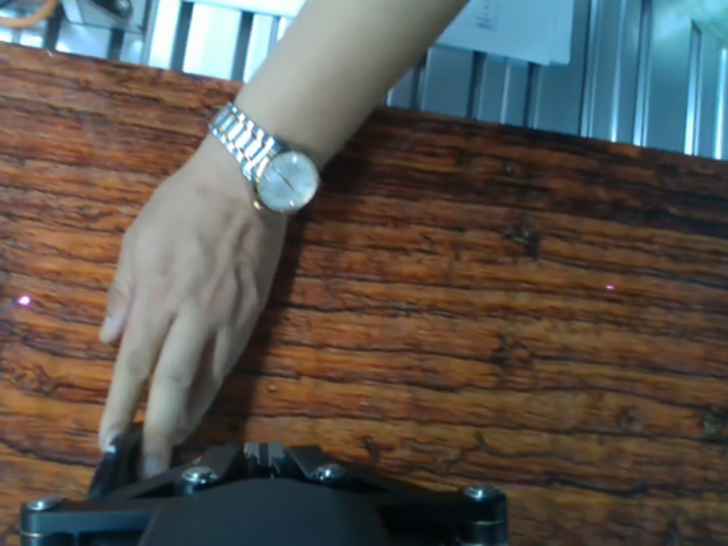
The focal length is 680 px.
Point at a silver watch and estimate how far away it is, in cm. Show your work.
Position in the image: (279, 169)
Opposite edges: (211, 132), (309, 200)
Span in pixels = sqrt((309 - 211)^2 + (200 - 132)^2) = 119 px
Actual span: about 6.5 cm
Distance = focal length * actual span / span in pixels = 680 * 6.5 / 119 = 37.1 cm
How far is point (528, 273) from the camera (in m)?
0.46
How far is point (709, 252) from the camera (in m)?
0.47
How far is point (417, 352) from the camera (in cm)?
43.9
